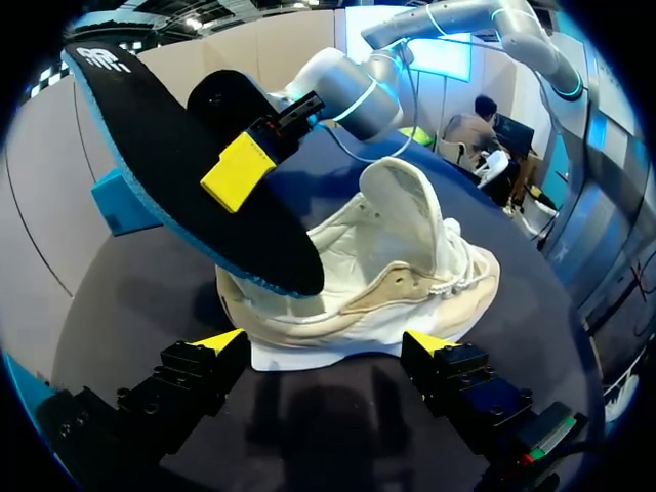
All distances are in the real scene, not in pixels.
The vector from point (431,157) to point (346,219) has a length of 23.5 inches.
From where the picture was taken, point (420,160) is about 22.2 inches away.
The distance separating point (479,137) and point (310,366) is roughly 83.7 inches.
